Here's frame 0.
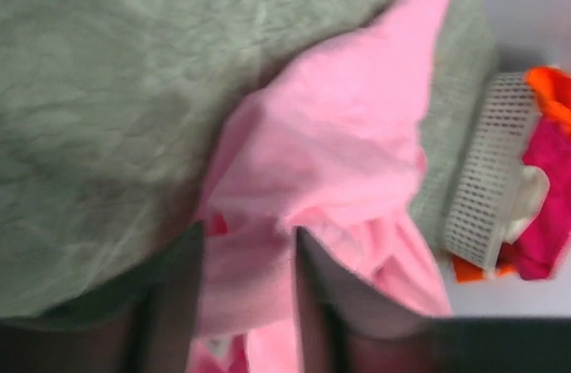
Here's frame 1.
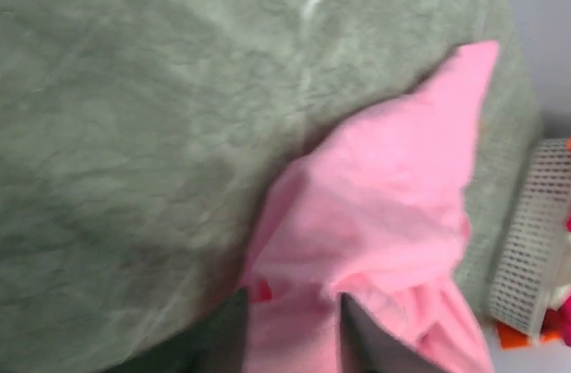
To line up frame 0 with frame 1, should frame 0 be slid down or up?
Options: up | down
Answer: down
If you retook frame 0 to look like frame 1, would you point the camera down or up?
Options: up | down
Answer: up
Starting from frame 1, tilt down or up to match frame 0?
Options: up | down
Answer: down
